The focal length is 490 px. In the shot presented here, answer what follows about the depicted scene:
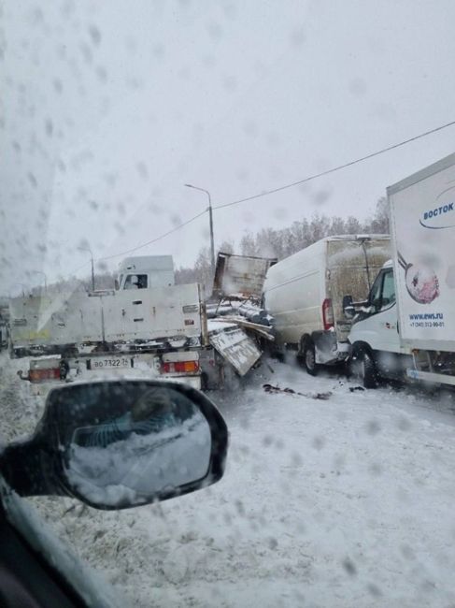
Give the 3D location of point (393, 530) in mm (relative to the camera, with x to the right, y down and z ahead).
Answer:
(1121, 1527, 3270)

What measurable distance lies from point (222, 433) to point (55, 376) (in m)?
4.38

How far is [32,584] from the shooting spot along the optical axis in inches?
45.7

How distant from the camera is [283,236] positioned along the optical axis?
62.9ft

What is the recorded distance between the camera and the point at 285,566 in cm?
280

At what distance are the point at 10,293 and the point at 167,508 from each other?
1.89 metres

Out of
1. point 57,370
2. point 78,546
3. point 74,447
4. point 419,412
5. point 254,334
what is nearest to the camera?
point 74,447

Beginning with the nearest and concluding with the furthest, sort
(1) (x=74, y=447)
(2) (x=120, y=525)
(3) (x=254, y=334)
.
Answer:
(1) (x=74, y=447) < (2) (x=120, y=525) < (3) (x=254, y=334)

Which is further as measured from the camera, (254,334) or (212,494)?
(254,334)

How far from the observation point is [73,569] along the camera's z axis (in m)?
1.45

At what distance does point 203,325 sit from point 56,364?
1.85 metres

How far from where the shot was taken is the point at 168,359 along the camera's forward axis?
231 inches

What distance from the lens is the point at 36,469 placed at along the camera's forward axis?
48.4 inches

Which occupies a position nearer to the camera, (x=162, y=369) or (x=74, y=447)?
(x=74, y=447)

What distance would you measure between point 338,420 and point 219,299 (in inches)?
222

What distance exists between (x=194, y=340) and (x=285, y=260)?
301 inches

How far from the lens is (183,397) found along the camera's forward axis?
1.44 m

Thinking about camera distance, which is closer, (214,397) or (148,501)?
(148,501)

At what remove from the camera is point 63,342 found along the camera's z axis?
5820 mm

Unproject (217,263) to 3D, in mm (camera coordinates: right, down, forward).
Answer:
(-275, -1086, 12961)

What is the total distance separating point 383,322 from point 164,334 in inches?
166

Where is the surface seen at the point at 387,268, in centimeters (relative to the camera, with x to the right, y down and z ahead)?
(280, -61, 849)

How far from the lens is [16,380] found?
5016mm
